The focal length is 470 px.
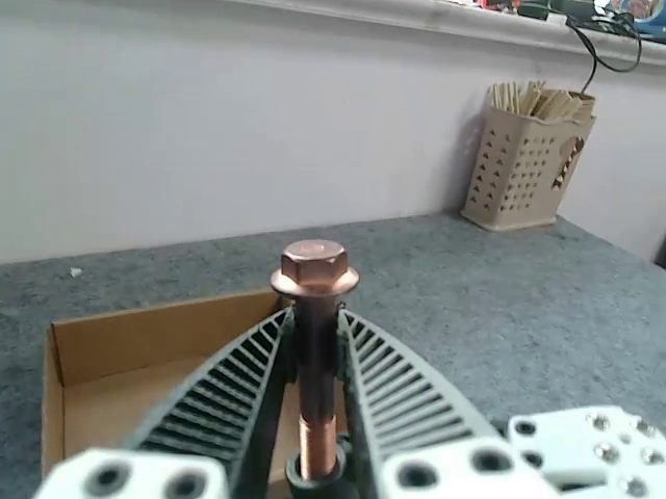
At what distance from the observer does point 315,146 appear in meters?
0.533

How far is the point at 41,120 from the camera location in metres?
0.390

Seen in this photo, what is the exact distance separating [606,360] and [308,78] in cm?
39.5

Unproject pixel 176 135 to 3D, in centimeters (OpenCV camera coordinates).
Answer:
(-15.0, -10.9, 45.1)

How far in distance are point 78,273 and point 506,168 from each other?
0.510 meters

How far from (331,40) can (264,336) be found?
0.437 meters

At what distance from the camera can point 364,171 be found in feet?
1.916

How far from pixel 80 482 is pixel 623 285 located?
62.7 centimetres

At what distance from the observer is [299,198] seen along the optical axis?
0.555m

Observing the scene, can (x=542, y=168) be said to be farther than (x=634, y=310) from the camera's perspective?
Yes

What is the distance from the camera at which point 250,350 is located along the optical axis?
11.4 cm

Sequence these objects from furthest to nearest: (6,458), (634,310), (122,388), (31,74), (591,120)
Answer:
(591,120)
(634,310)
(31,74)
(122,388)
(6,458)

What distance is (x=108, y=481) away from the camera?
0.238 feet

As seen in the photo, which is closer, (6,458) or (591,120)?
(6,458)

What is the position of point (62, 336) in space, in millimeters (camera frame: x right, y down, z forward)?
(-173, 55, 302)

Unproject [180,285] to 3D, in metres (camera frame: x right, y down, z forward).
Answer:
(-0.142, 0.033, 0.439)

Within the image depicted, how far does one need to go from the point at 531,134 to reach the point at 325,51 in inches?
11.14

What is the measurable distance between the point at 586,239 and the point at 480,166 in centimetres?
19.5

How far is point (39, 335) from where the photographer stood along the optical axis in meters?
0.359

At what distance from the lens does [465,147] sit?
0.652 metres

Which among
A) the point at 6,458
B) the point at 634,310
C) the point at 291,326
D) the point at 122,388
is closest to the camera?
the point at 291,326

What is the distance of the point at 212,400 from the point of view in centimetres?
9.4

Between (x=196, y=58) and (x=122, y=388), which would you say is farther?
(x=196, y=58)
